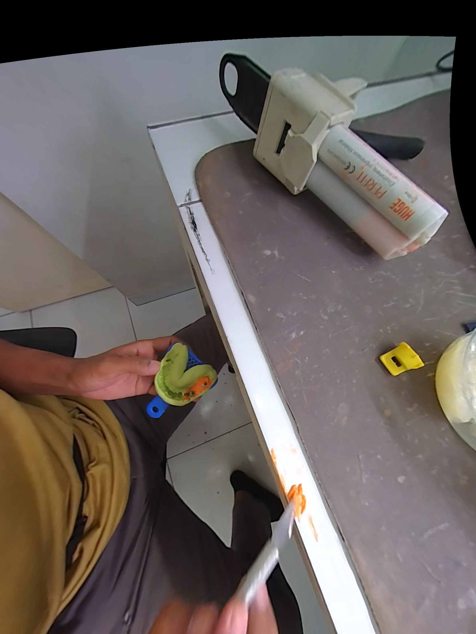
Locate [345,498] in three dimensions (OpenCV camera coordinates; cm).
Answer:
(6.7, 11.3, 12.9)

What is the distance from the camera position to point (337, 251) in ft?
0.583

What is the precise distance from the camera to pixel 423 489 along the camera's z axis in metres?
0.132

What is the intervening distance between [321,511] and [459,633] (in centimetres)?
9.1

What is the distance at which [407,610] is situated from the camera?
0.115m

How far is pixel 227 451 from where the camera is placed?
816 millimetres

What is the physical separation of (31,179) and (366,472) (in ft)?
2.040

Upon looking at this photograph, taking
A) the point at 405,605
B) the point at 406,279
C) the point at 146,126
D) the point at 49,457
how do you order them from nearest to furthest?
the point at 405,605 → the point at 406,279 → the point at 146,126 → the point at 49,457

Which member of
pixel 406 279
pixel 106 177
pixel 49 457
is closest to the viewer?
pixel 406 279

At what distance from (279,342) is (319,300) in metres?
0.047

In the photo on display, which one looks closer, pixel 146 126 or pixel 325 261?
pixel 325 261

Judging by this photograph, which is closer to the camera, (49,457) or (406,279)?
(406,279)

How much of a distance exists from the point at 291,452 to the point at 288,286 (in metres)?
0.119

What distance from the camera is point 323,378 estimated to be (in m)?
0.148

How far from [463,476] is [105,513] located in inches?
16.10

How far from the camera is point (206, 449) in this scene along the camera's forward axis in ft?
2.686

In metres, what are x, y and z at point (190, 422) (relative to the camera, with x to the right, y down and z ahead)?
(-0.196, 0.437, 0.852)

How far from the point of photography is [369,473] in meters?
0.133

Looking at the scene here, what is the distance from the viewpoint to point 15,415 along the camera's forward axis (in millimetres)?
219

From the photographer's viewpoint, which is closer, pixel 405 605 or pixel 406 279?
pixel 405 605

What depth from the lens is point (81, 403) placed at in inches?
14.15

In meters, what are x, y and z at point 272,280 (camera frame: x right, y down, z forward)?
(0.028, -0.029, 0.167)

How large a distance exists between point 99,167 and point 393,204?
0.455m
